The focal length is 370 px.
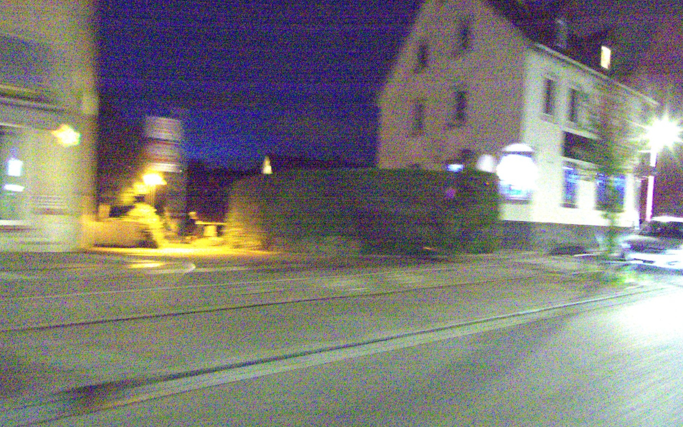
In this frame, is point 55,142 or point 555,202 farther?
point 555,202

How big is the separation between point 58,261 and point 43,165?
3053mm

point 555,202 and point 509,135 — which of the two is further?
point 555,202

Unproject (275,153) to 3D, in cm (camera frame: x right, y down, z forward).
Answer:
(-824, -728, 4691)

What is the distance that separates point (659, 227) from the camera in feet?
41.7

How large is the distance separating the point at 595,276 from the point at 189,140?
11.3 meters

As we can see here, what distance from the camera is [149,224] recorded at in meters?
19.8

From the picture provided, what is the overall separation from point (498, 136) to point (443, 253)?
5783mm

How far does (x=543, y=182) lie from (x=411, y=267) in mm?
8793

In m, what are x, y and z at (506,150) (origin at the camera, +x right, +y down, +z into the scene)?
(6.48, -2.38, 14.58)

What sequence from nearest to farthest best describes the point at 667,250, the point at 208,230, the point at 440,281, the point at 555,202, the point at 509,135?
the point at 440,281
the point at 667,250
the point at 509,135
the point at 555,202
the point at 208,230

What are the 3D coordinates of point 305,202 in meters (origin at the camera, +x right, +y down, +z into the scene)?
(-1.25, -0.35, 12.84)

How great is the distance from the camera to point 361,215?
11856 mm

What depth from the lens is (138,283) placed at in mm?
6224

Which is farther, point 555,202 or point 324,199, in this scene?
point 555,202

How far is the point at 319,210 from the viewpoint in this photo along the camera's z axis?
1266cm

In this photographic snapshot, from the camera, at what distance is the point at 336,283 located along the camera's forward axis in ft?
23.0

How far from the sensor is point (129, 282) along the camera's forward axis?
6.27 m

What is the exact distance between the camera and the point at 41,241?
9.42 metres

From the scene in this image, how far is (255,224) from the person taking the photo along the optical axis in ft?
51.9

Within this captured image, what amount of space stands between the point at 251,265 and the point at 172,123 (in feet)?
22.5

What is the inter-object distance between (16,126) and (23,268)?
4.04 meters

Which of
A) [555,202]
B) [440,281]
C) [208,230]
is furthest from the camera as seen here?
[208,230]
